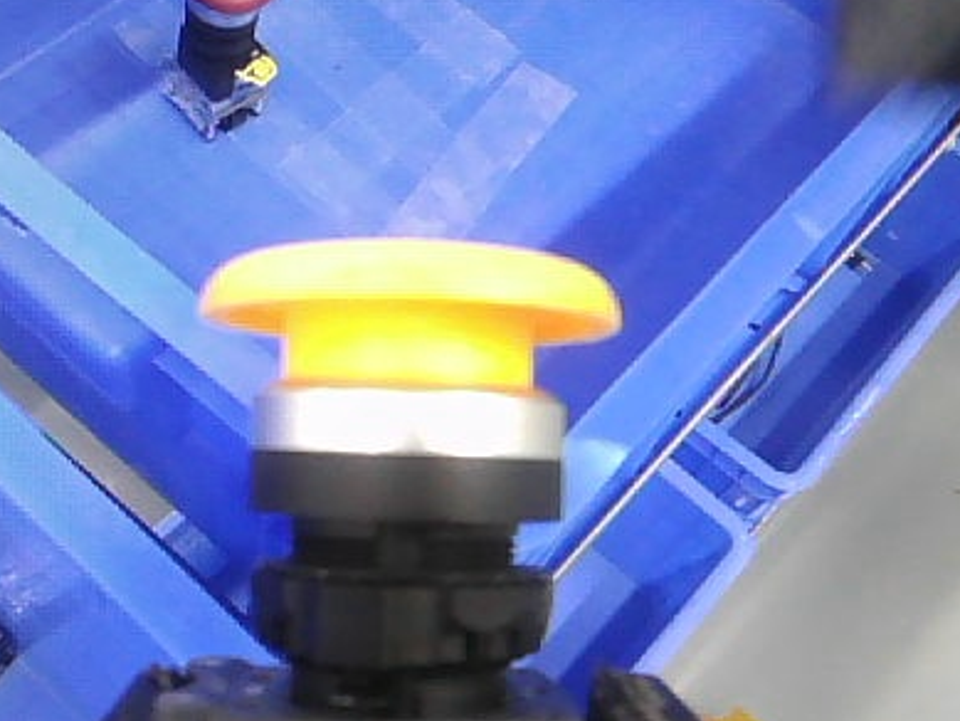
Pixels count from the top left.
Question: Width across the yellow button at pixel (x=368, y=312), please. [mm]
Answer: approx. 13 mm

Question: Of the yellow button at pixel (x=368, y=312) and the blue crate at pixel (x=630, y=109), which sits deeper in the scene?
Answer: the blue crate

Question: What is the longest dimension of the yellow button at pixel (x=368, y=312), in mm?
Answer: approx. 38 mm

